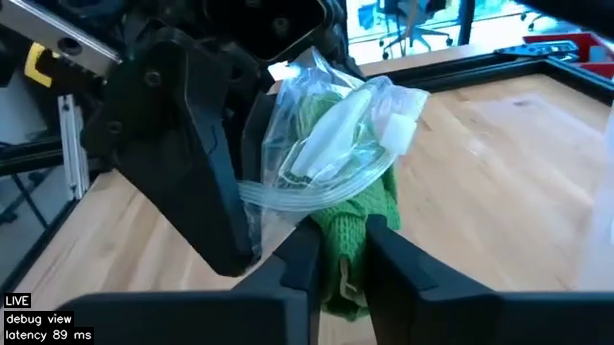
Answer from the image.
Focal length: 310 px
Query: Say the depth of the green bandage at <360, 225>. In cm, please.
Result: It's 9.1 cm away.
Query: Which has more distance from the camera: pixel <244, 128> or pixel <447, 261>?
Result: Pixel <447, 261> sits farther back.
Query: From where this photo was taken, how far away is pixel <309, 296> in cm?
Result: Maybe 6.2 cm.
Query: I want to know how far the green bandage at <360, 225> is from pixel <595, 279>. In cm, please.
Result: Estimated: 25.5 cm.
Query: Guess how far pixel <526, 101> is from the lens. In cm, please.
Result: The depth is 45.2 cm.
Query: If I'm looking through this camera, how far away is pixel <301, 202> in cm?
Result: I'd say 10.0 cm.
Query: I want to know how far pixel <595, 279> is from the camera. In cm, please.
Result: It's 23.4 cm away.
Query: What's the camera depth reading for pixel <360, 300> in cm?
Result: Its depth is about 9.0 cm.
